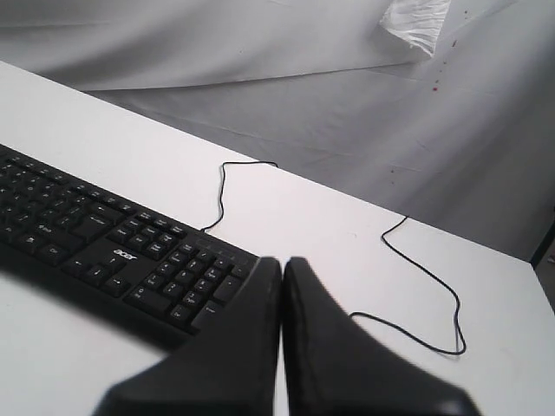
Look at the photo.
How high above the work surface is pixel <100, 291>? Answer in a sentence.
It's 1.6cm up.
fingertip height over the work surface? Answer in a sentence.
The tips are 19.3cm up.
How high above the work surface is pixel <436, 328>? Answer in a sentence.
Its height is 0.0cm.
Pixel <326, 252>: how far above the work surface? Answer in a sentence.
Its height is 0.0cm.
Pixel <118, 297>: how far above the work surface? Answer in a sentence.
It's 1.6cm up.
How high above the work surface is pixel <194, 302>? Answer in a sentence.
It's 2.0cm up.
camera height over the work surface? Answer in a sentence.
It's 27.3cm up.
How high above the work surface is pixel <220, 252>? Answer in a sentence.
Its height is 2.0cm.
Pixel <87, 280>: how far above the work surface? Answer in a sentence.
Its height is 1.7cm.
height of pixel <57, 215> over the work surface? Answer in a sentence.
It's 2.0cm up.
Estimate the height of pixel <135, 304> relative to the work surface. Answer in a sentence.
Its height is 1.7cm.
